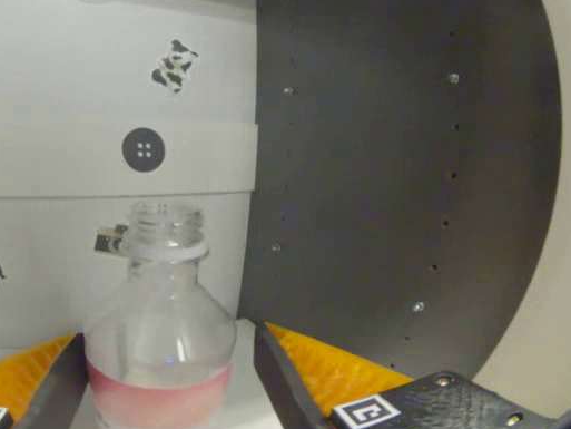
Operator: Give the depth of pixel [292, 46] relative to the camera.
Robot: 0.296 meters
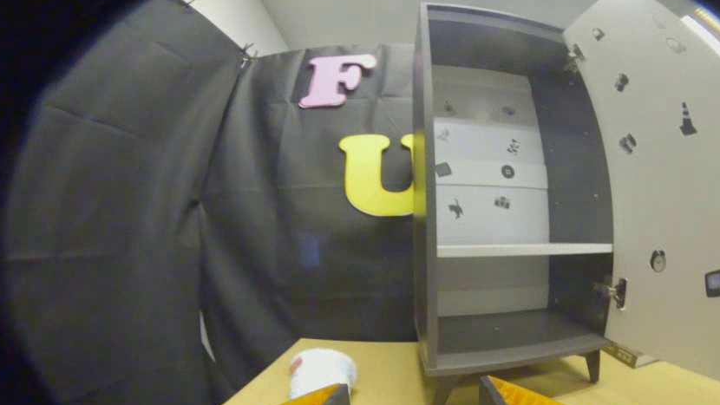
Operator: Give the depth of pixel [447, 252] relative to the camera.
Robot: 0.392 meters
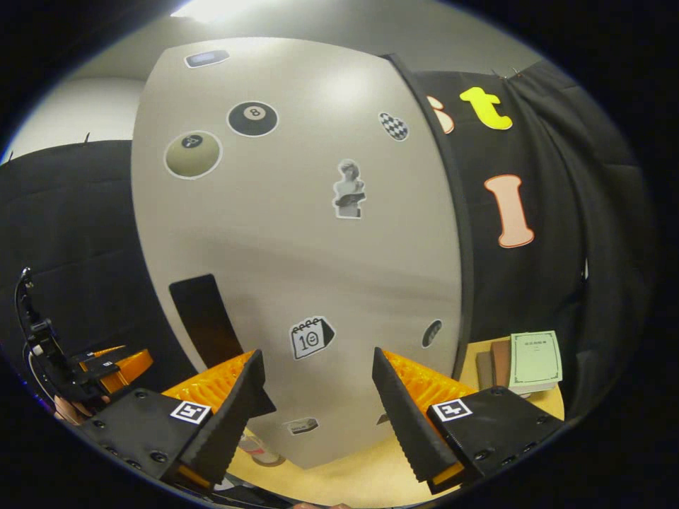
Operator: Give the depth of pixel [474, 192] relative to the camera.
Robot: 0.691 meters
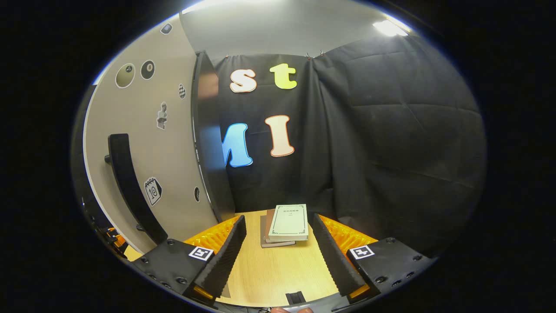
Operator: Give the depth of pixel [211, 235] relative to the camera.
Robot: 0.092 meters
